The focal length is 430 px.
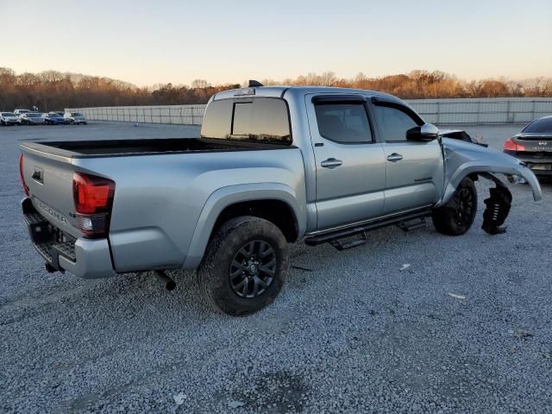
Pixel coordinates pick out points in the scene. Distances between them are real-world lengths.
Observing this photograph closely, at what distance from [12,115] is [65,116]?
5557 millimetres

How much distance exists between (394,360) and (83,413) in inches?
79.1

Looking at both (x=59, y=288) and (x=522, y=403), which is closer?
(x=522, y=403)

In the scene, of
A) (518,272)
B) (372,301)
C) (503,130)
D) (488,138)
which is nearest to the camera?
(372,301)

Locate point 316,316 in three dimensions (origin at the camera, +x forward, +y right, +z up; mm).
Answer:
(3646, 340, -933)

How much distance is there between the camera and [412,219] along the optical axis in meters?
5.33

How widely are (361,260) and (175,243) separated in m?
2.58

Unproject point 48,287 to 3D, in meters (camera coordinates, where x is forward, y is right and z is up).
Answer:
(4.25, -2.25, -0.80)

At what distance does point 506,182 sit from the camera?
1066 centimetres

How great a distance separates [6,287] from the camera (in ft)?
14.0

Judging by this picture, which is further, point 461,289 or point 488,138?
point 488,138

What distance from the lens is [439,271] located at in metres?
4.66

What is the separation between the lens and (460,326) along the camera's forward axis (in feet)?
11.3

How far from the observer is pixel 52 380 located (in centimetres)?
279

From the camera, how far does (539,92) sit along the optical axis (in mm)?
56938

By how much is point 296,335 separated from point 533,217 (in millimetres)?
5512

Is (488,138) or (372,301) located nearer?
(372,301)

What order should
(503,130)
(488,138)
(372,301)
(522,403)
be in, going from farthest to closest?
1. (503,130)
2. (488,138)
3. (372,301)
4. (522,403)

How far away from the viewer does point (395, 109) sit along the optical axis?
16.7ft

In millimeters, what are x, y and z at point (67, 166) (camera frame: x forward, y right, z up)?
(2902, -1406, 277)

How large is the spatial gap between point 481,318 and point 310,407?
186cm

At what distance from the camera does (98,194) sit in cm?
279

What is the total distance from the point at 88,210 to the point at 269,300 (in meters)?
1.70
